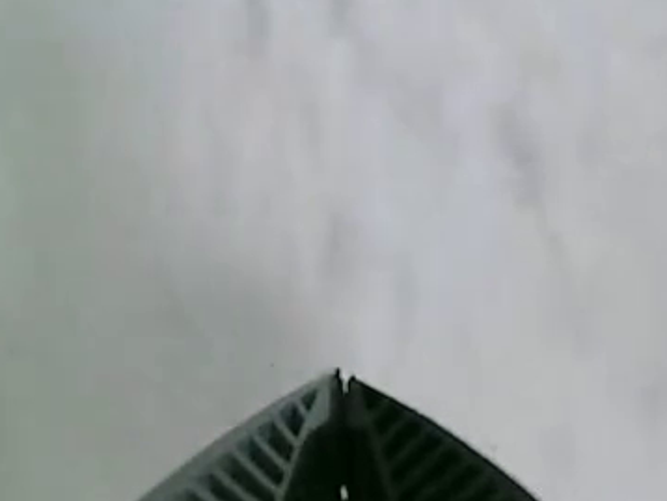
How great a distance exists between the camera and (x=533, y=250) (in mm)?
165

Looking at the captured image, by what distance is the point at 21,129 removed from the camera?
202 mm

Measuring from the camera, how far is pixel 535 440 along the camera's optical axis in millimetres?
162

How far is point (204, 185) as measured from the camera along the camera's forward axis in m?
0.187

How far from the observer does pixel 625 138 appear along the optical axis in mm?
162

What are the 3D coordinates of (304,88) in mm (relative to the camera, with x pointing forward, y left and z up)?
(183, 6, 35)

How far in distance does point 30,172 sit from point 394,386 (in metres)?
0.098

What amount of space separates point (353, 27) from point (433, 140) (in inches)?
1.22

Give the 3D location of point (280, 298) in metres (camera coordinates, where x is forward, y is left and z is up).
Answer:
(0.180, 0.011, -0.010)

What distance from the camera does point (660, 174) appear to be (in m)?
0.159

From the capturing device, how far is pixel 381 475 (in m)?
0.105

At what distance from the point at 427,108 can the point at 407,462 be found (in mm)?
89

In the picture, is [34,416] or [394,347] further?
[34,416]

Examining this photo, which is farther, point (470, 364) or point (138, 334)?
point (138, 334)

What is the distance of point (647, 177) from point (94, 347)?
12.3cm

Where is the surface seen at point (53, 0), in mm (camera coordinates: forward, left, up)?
(203, 65, 59)

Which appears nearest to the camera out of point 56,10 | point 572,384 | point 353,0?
point 572,384

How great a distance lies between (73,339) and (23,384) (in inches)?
0.62

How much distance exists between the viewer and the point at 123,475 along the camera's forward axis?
0.610 feet

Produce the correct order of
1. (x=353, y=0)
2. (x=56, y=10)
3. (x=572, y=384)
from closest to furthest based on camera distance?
(x=572, y=384) < (x=353, y=0) < (x=56, y=10)

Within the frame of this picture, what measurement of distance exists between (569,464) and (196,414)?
7.8 cm

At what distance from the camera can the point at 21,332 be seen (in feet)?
0.645
